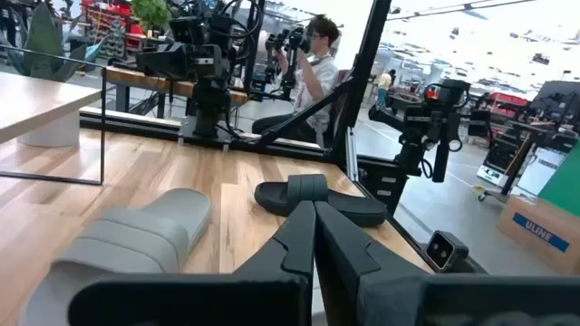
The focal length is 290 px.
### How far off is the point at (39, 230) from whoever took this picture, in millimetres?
342 mm

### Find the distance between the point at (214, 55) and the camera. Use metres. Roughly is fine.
0.53 m

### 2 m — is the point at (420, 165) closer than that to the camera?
yes

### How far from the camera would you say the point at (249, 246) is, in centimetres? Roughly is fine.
40 cm

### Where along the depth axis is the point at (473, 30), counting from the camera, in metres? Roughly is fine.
4.38 m

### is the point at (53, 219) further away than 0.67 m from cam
no

